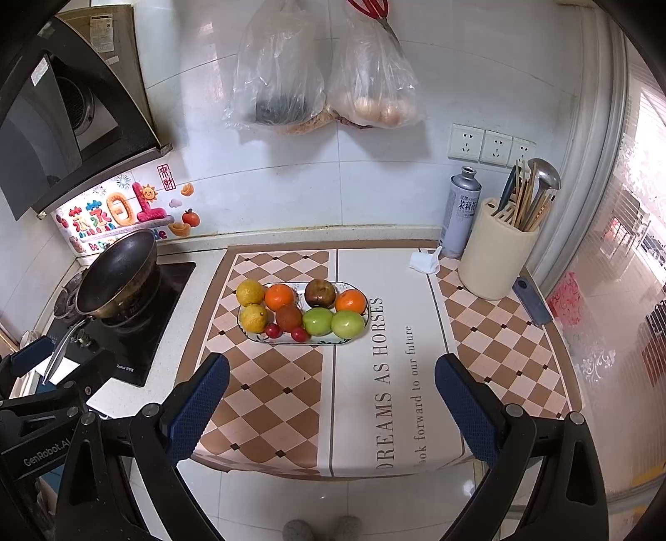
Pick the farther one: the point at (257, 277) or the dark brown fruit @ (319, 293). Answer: The point at (257, 277).
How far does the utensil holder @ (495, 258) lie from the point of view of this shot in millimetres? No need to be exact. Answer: 462 mm.
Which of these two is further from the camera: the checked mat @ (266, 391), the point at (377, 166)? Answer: The point at (377, 166).
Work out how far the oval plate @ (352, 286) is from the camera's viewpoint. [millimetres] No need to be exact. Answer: 560 mm.
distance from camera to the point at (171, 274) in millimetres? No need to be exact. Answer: 672 mm.
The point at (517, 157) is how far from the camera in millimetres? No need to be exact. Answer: 478 mm.
